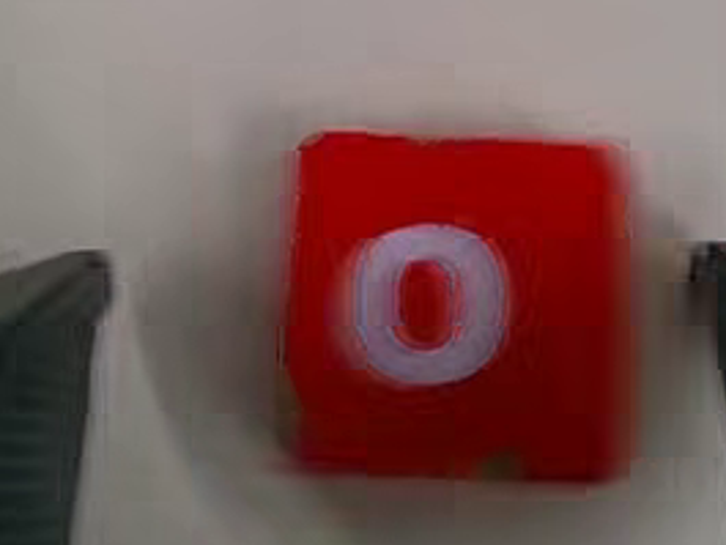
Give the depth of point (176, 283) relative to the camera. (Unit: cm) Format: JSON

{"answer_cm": 10.6}

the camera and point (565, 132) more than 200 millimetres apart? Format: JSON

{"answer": false}

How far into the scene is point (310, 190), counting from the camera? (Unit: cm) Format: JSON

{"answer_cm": 9.8}

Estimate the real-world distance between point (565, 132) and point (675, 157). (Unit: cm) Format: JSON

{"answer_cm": 1.1}

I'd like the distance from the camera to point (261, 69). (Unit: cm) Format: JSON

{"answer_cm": 10.8}

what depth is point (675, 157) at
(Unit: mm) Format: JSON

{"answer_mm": 107}

